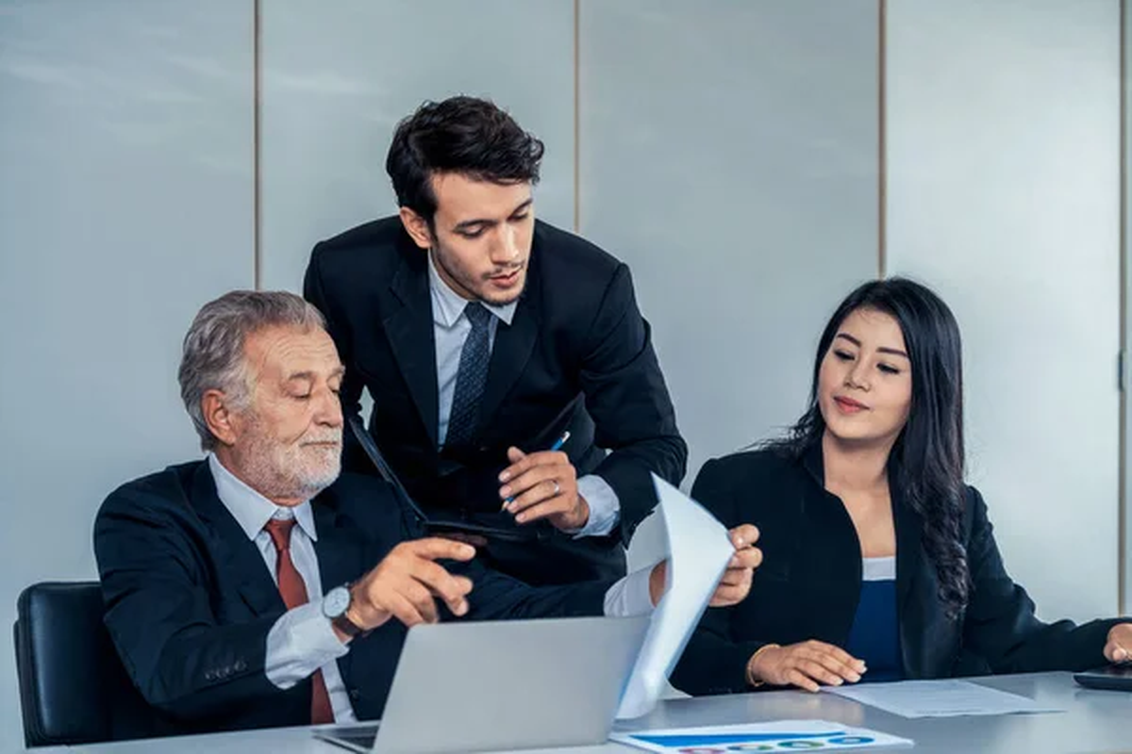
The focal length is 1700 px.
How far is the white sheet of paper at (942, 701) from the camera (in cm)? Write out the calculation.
Edge pixels: (822, 689), (1061, 711)
Actual size ≈ 34.6 cm
Size in the image = √((1061 - 822)² + (711 - 689)²) = 240 px
Distance from the camera = focal length × actual size / size in the image = 1700 × 34.6 / 240 = 245.1 cm
